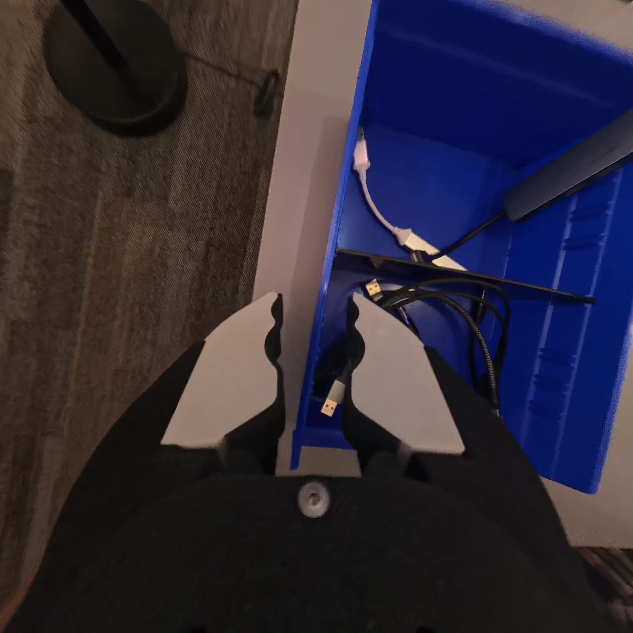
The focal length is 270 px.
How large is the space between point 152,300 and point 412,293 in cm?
97.1

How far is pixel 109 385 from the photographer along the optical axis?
3.090 feet

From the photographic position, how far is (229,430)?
6.5 centimetres

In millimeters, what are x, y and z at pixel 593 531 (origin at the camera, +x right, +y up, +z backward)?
(328, -254, -314)

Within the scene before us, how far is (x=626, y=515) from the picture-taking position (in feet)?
1.047

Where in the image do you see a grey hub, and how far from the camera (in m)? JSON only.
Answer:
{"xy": [561, 171], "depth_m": 0.207}

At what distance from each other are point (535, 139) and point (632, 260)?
0.127 metres

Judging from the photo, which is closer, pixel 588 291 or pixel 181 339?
pixel 588 291

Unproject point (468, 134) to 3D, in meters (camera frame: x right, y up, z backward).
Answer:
(0.135, 0.162, -0.236)

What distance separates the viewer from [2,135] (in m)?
0.843

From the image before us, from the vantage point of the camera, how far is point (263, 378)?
0.079 meters

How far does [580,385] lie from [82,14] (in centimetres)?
119.6

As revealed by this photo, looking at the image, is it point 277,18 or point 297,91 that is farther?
point 277,18

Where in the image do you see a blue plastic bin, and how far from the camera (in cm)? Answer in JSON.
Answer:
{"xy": [445, 102], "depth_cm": 20.7}

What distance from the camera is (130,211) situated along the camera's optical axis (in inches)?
35.63

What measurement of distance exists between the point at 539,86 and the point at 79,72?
3.893 feet

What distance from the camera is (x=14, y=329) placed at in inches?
35.17

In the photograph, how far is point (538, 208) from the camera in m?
0.218

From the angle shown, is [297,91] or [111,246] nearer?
[297,91]
